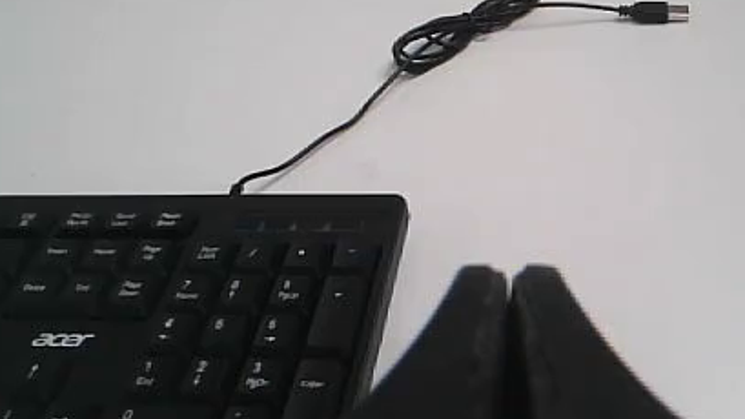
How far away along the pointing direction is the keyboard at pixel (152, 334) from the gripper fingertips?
170 millimetres

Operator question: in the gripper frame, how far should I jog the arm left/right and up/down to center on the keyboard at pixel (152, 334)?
119 millimetres to the left; 104 millimetres down

